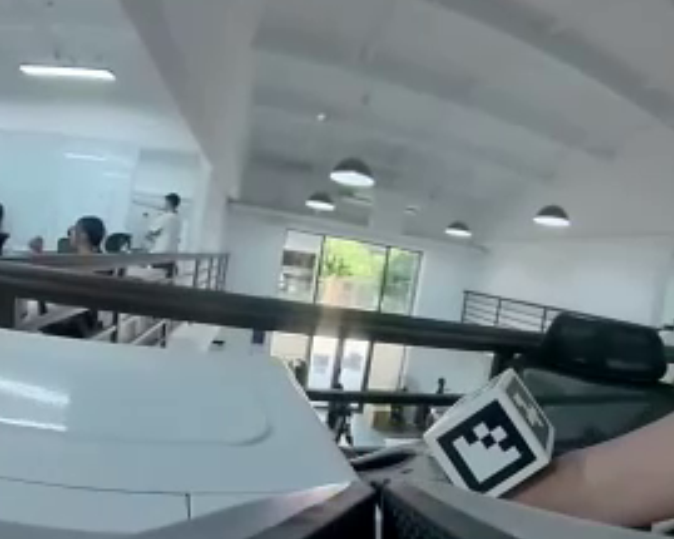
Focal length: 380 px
Q1. How far away from the viewer does point <244, 191> sit? No need to be exact.
A1. Looks like 581 centimeters.

Q2. How far from the camera would you say point <605, 261> is? No need to be exact.
A2. Approximately 475 centimeters.

Q3. Need depth of point <399, 219> from the camera. No need to be exact.
A3. Roughly 576 centimeters from the viewpoint.

